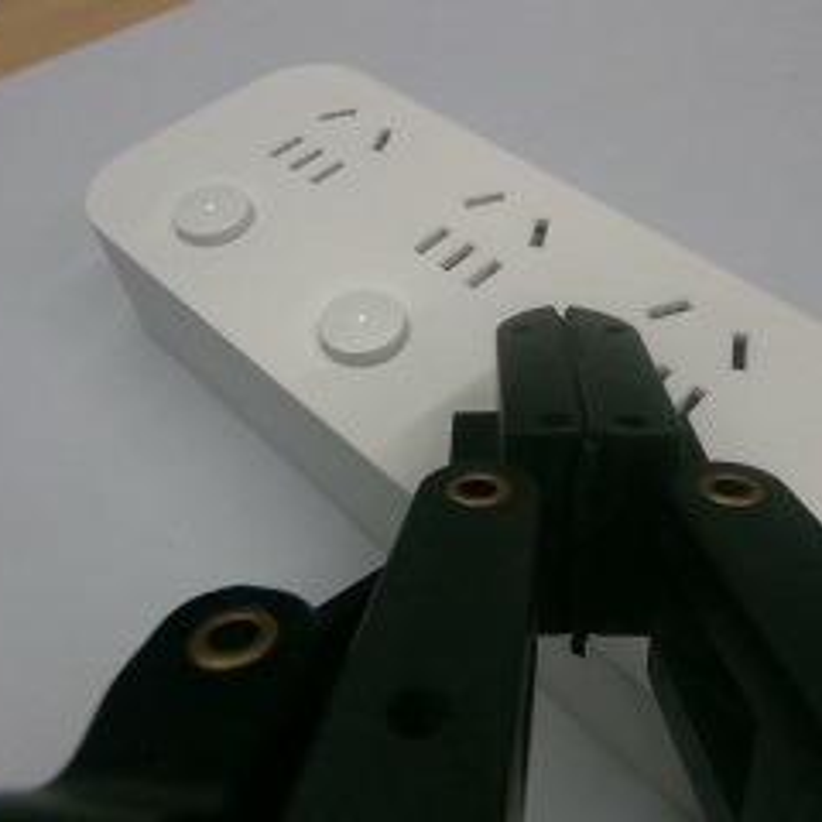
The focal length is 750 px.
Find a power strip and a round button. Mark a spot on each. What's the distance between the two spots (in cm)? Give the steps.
Power strip: pixel (816, 392), depth ~ 11.7 cm
Round button: pixel (361, 327), depth ~ 12.3 cm
Difference across the image ~ 7.4 cm
Depth difference = 12.3 - 11.7 = 0.6 cm
Total distance = sqrt(difference across the image**2 + depth difference**2) = sqrt(7.4**2 + 0.6**2) = 7.4 cm
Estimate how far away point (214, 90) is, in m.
0.220
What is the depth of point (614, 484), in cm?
8.1
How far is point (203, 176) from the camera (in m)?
0.148
